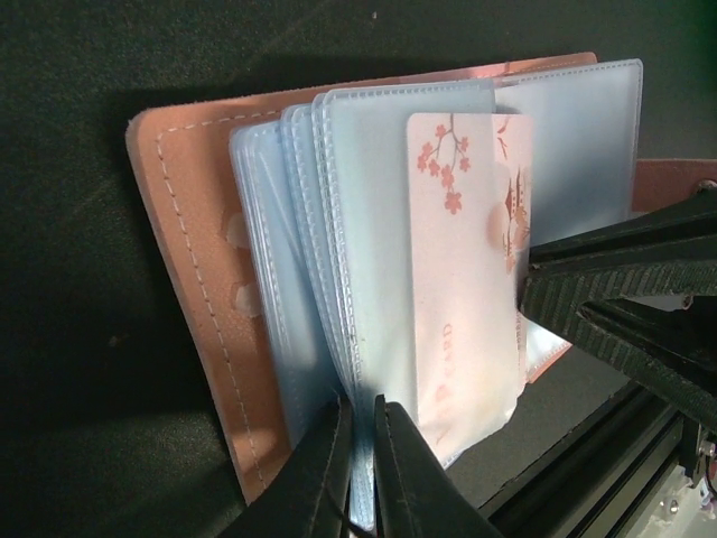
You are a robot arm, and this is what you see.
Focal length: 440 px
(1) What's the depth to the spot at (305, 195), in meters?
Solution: 0.072
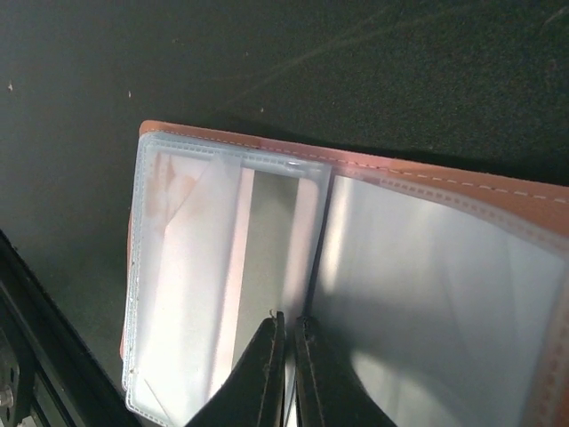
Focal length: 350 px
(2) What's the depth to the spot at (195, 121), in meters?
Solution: 0.127
